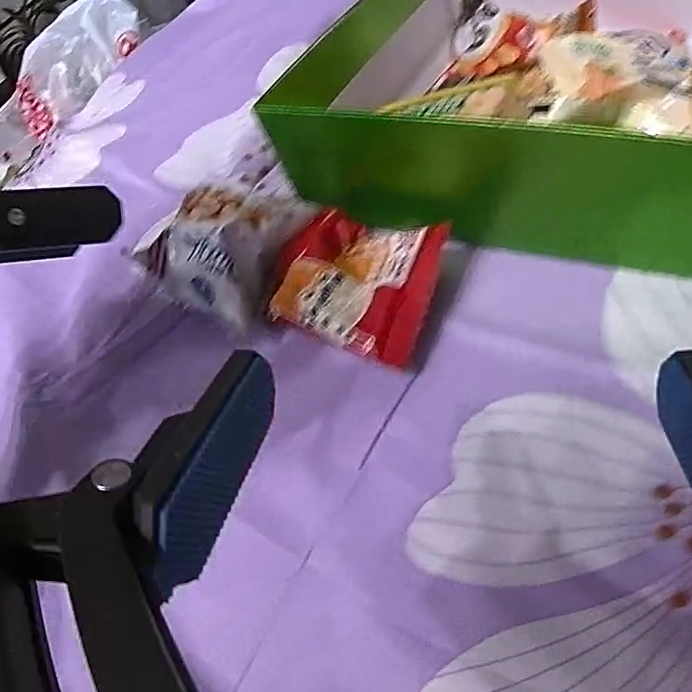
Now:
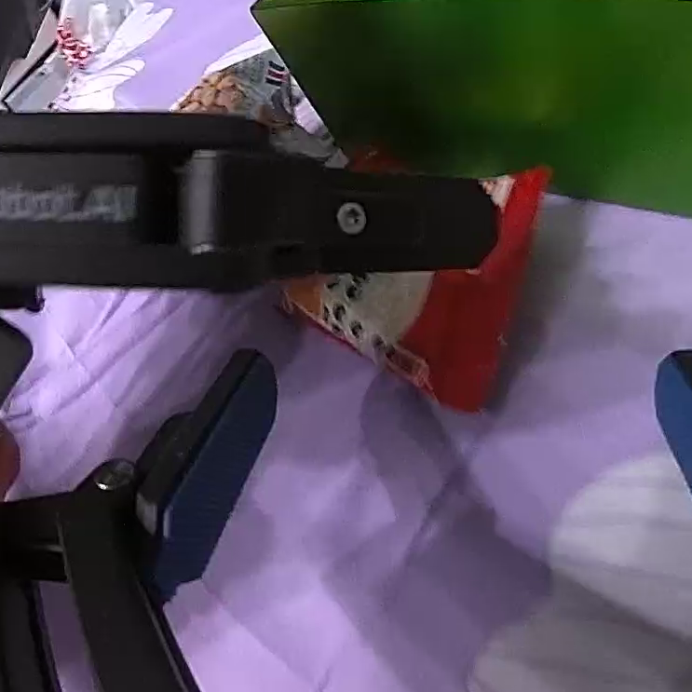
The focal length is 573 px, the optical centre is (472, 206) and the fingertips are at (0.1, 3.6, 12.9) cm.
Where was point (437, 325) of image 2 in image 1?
[379, 317]
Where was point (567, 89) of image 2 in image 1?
[464, 179]
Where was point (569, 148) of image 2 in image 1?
[464, 212]
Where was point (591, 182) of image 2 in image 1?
[479, 233]
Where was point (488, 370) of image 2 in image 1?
[412, 347]
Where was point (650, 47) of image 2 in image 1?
[510, 153]
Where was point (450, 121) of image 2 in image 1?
[385, 193]
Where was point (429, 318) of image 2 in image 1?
[373, 315]
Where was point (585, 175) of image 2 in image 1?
[475, 229]
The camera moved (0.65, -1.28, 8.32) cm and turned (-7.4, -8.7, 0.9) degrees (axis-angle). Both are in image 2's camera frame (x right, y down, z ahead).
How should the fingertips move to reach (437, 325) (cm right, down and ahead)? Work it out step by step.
Same point in image 1: (379, 317)
Lens distortion: small
Without the rotation = (379, 317) rotated by (7.4, 8.7, -0.9) degrees = (469, 241)
Disparity in y = 241 - 325 = -84 px
Pixels from centre = 241 - 206 = 35 px
Depth = (focal length * move down - pixels from centre * move ahead) / disparity = (573 * (-1.28) - 35 * 8.32) / (-84) = (-733.44 - 291.2) / (-84) = -1024.64 / (-84) = 12.2 cm
Right of the camera = (x - centre x) * depth / focal length = (437 - 472) * 12.2 / 573 = -0.7 cm
Down from the camera = (y - centre y) * depth / focal length = (325 - 206) * 12.2 / 573 = 2.5 cm
Offset = (right, down, depth) - fingertips = (-0.7, 2.5, 12.2) - (0.1, 3.6, 12.9) = (-0.8, -1.1, -0.7) cm
If I closed now, would that point be between the fingertips? maybe
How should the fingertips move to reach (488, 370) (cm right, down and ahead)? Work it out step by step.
Same point in image 1: (412, 347)
Lens distortion: small
Without the rotation = (412, 347) rotated by (7.4, 8.7, -0.9) degrees = (501, 270)
Disparity in y = 270 - 370 = -100 px
Pixels from centre = 270 - 206 = 64 px
Depth = (focal length * move down - pixels from centre * move ahead) / disparity = (573 * (-1.28) - 64 * 8.32) / (-100) = (-733.44 - 532.48) / (-100) = -1265.92 / (-100) = 12.7 cm
Right of the camera = (x - centre x) * depth / focal length = (488 - 472) * 12.7 / 573 = 0.4 cm
Down from the camera = (y - centre y) * depth / focal length = (370 - 206) * 12.7 / 573 = 3.6 cm
Offset = (right, down, depth) - fingertips = (0.4, 3.6, 12.7) - (0.1, 3.6, 12.9) = (0.3, 0.0, -0.2) cm
If I closed now, would that point be between the fingertips? yes
